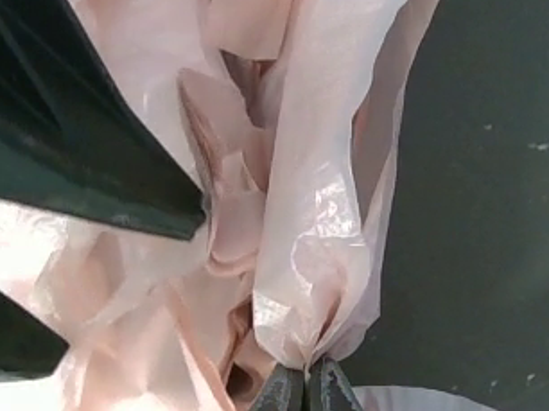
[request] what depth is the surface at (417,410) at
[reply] Judging by eye, the surface at (417,410) is 9.8 inches from the camera.
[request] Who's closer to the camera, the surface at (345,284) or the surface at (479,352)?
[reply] Measured from the camera, the closer of the surface at (345,284) and the surface at (479,352) is the surface at (345,284).
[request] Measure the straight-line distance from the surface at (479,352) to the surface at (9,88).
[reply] The distance separating the surface at (479,352) and the surface at (9,88) is roughly 7.2 inches.
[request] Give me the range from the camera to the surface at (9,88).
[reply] The depth at the surface at (9,88) is 5.0 inches.
